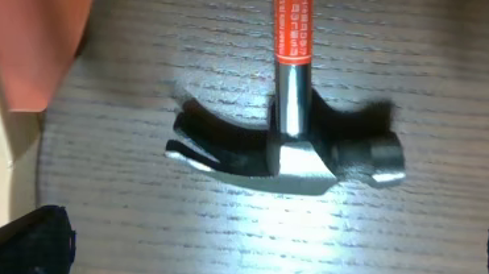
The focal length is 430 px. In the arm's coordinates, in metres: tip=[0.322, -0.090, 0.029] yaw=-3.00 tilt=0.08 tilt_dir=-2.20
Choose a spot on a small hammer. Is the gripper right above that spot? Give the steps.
Small hammer: pixel (324, 146)
Going straight down, the gripper lands at: (273, 166)
Error right in the image ≈ 0.015 m
Error up in the image ≈ 0.004 m
Image right, in the arm's axes = (cos(yaw), sin(yaw)) = (cos(-3.00), sin(-3.00)) = (-0.990, -0.141)
Image up, in the arm's axes = (-sin(yaw), cos(yaw)) = (0.141, -0.990)
Move = error right * image right + error up * image up = 0.015 * (-0.990, -0.141) + 0.004 * (0.141, -0.990) = (-0.014, -0.006) m
Goal = tip + move = (0.322, -0.090) + (-0.014, -0.006) = (0.308, -0.096) m
Length of the move = sqrt((-0.014)^2 + (-0.006)^2) = 0.015 m
Lined up (within 0.02 m)? 0.015 < 0.02, so yes
